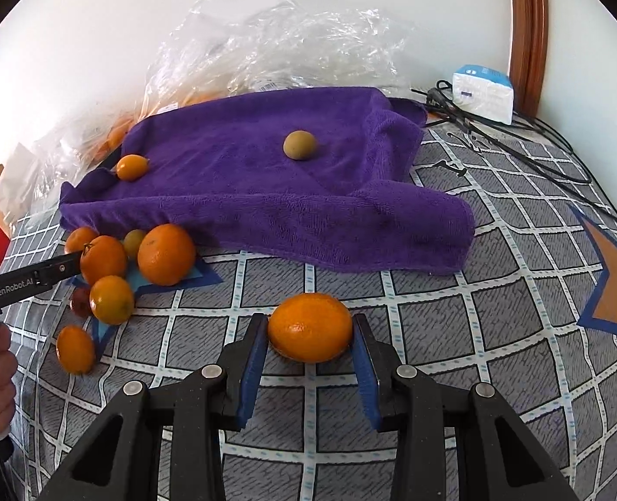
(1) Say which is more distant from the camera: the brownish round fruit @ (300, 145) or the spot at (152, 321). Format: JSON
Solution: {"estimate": "brownish round fruit @ (300, 145)"}
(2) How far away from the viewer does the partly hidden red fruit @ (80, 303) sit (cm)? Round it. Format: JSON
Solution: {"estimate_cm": 14}
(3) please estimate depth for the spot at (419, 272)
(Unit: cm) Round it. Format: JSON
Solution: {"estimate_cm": 14}
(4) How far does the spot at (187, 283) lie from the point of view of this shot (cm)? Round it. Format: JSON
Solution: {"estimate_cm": 16}
